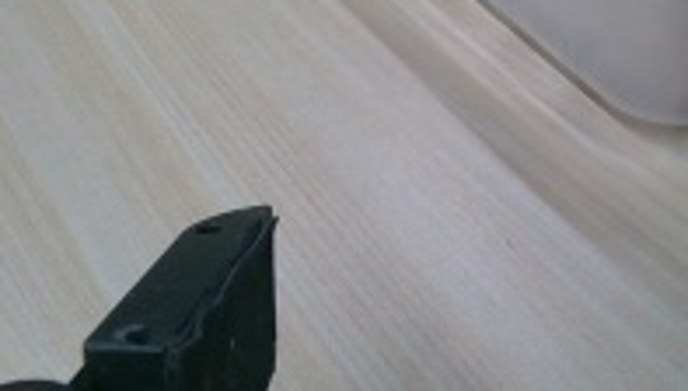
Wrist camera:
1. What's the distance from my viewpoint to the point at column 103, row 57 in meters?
Around 0.216 m
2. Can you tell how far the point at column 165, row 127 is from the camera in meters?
Around 0.199 m
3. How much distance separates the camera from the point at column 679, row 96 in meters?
Around 0.161 m
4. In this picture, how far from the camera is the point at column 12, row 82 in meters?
Around 0.215 m
